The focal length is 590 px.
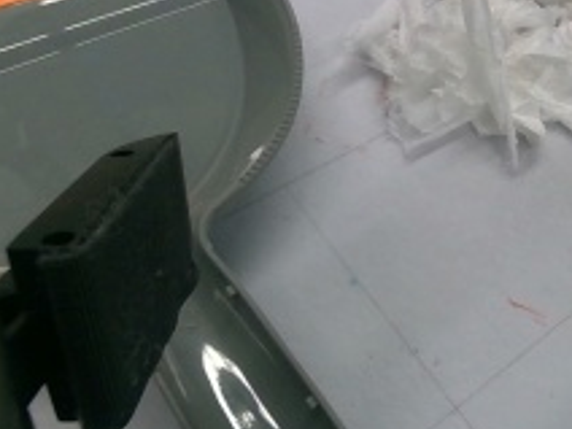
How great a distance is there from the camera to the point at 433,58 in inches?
8.03

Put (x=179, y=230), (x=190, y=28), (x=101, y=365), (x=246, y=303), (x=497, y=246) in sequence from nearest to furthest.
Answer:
1. (x=101, y=365)
2. (x=179, y=230)
3. (x=246, y=303)
4. (x=497, y=246)
5. (x=190, y=28)

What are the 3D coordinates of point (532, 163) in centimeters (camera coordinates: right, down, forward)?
(9.3, -1.9, 21.0)

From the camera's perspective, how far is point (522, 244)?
19.2cm

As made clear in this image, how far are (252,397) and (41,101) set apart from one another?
0.455 ft

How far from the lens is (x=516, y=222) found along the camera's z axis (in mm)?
196

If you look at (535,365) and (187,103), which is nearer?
(535,365)

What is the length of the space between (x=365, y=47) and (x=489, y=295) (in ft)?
0.356

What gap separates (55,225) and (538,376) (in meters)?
0.146

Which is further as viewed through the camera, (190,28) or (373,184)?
(190,28)

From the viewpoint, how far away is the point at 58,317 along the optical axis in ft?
0.253

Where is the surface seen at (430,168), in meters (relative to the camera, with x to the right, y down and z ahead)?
(0.052, -0.017, 0.208)

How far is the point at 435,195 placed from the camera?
202 millimetres

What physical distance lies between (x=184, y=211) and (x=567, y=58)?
0.554 ft

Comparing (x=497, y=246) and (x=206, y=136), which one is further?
(x=206, y=136)

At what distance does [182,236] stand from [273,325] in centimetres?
7.8

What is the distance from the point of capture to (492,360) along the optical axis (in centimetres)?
17.1

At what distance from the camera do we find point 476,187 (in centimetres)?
20.4

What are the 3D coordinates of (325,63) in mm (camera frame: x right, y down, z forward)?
(16, -60, 233)

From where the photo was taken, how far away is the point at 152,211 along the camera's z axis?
9.4 centimetres

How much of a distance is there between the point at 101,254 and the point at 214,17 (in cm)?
18.4

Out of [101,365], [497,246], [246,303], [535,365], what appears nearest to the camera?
[101,365]

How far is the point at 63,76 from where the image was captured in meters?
0.225
